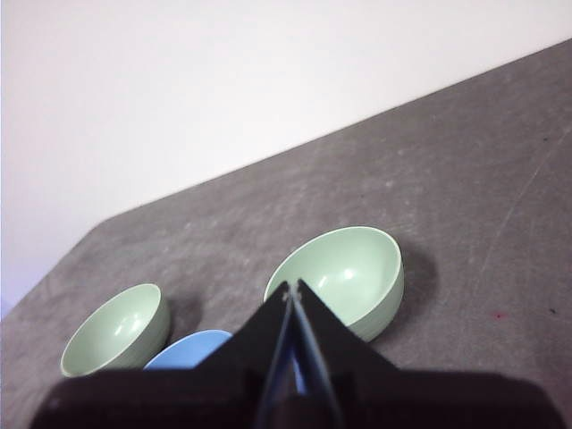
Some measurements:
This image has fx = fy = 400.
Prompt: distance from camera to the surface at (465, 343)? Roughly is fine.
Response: Its depth is about 31 centimeters.

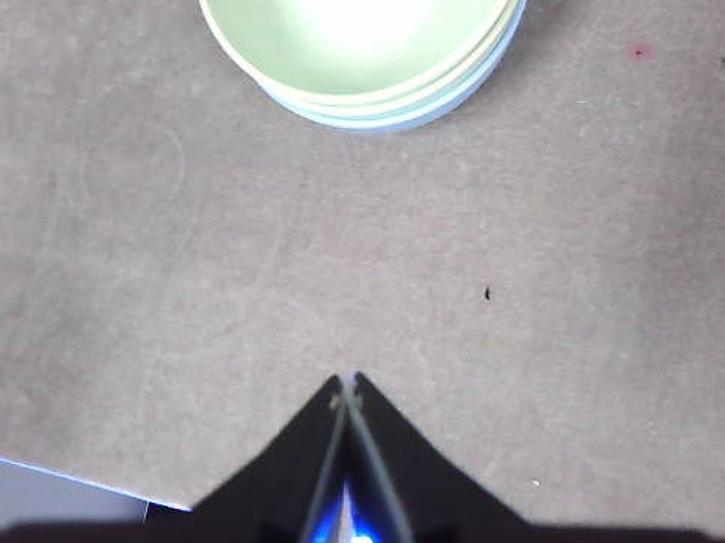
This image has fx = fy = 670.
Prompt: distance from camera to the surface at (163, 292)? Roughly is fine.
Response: Its depth is about 36 centimeters.

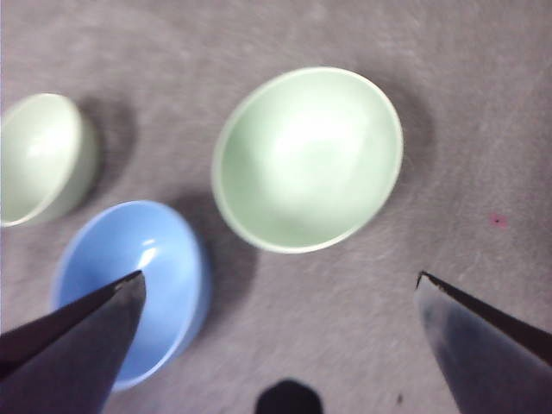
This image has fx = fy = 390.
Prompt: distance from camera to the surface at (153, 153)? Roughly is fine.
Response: Its depth is about 39 centimeters.

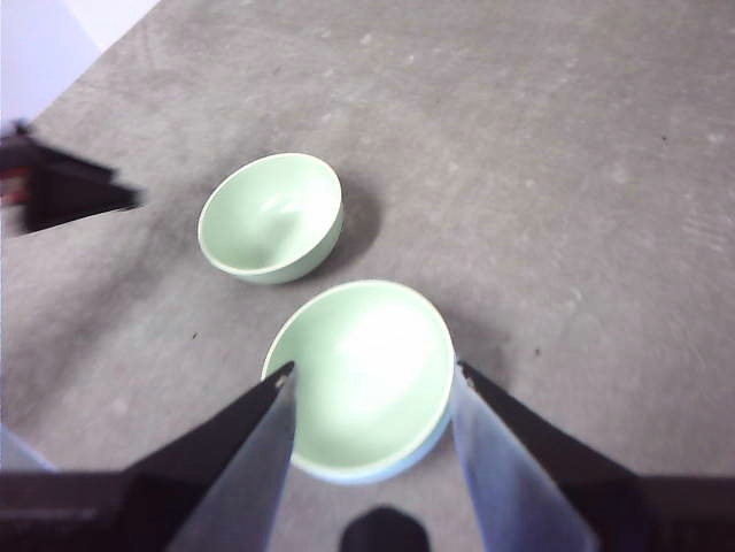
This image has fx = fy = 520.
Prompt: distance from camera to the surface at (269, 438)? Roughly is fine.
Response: Its depth is about 10 centimeters.

